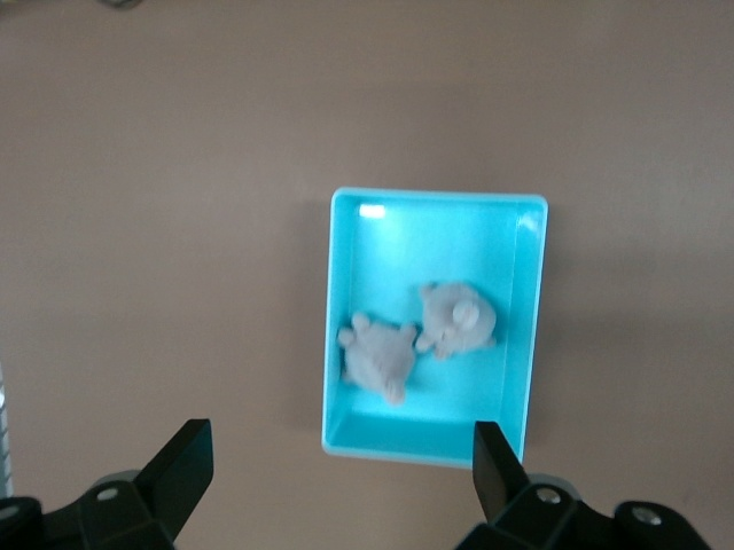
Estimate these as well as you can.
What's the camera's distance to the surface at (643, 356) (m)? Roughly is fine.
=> Roughly 0.59 meters
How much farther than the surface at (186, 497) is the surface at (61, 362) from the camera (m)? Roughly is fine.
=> Roughly 0.56 meters
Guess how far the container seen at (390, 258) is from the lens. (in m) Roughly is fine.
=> Roughly 0.61 meters
